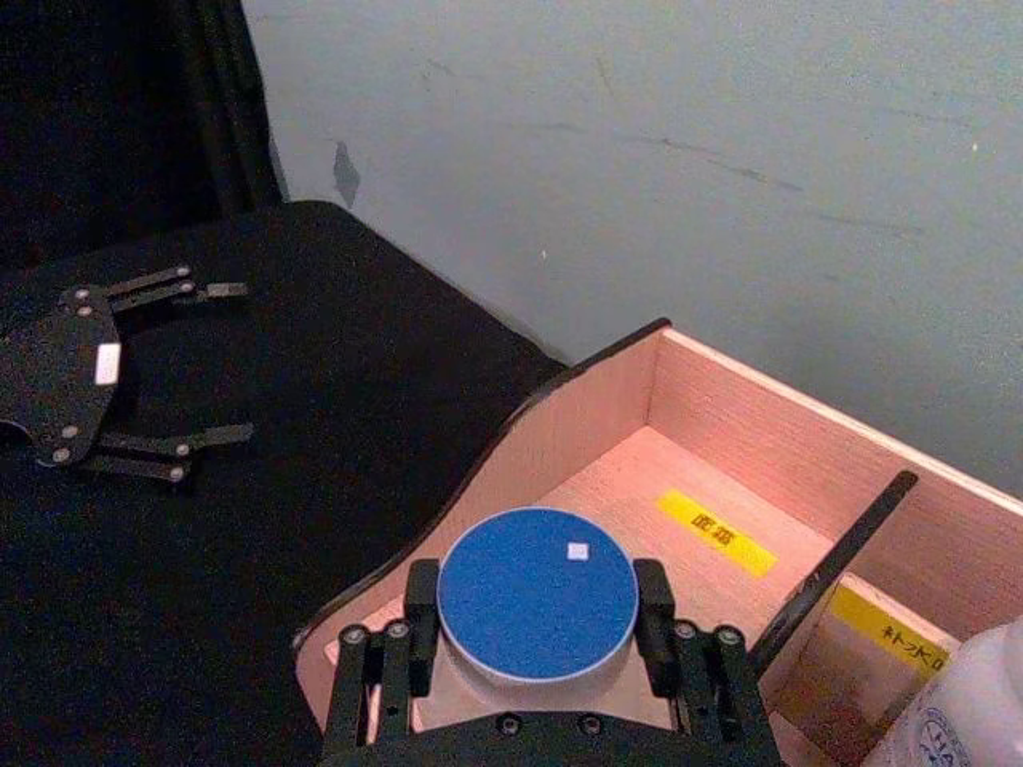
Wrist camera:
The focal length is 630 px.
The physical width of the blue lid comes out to 4.6 cm.
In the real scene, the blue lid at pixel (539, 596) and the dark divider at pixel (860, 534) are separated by 10.8 cm, point to point.
